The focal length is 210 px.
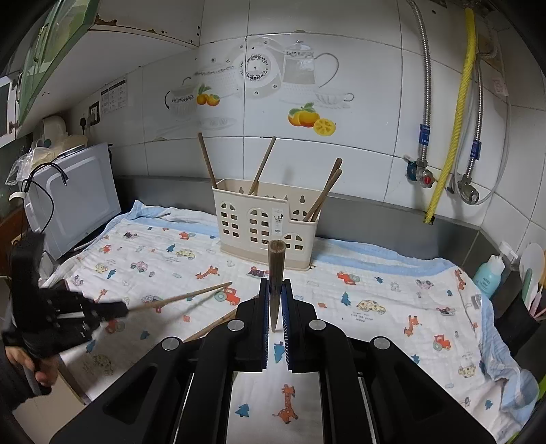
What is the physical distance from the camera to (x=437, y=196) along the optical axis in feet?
1.182

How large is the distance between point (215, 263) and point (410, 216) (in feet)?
1.434

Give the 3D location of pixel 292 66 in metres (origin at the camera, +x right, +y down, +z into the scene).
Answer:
(0.042, -0.338, 0.330)

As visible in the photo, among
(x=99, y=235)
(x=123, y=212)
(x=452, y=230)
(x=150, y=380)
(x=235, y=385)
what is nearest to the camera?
(x=150, y=380)

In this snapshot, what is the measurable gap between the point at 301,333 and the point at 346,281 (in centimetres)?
32.9

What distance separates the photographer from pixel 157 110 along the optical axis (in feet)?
1.452

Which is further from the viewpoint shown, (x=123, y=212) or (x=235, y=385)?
(x=123, y=212)

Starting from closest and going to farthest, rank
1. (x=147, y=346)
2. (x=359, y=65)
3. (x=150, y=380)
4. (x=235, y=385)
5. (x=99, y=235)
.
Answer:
1. (x=150, y=380)
2. (x=235, y=385)
3. (x=147, y=346)
4. (x=359, y=65)
5. (x=99, y=235)

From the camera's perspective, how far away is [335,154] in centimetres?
40.7

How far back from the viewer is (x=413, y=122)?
0.318 metres

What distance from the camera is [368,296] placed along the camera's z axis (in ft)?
1.110

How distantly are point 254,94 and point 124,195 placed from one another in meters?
0.552

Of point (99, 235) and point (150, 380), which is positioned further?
point (99, 235)

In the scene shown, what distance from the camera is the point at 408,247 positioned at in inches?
17.12

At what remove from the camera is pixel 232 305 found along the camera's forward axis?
0.322 m

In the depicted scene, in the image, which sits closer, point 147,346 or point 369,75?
point 147,346

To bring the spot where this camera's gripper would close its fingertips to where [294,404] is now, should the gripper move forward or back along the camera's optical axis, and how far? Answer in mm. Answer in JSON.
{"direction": "forward", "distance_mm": 58}

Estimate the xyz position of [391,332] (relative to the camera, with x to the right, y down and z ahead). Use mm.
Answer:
(191, 160, 269)

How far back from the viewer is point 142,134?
1.615ft

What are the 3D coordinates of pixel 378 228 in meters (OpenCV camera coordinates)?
(0.242, -0.009, 0.438)

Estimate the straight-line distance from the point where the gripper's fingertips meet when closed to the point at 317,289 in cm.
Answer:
25.2

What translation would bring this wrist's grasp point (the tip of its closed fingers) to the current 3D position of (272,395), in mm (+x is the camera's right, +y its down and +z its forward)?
(-1, 162, 70)

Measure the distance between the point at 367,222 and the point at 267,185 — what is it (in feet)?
0.774

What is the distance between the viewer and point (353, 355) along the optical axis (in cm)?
6.1

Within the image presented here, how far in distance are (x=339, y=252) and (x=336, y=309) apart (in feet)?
0.531

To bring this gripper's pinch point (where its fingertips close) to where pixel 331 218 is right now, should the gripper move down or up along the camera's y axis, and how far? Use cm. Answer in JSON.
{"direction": "up", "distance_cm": 6.7}

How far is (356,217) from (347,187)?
0.225 ft
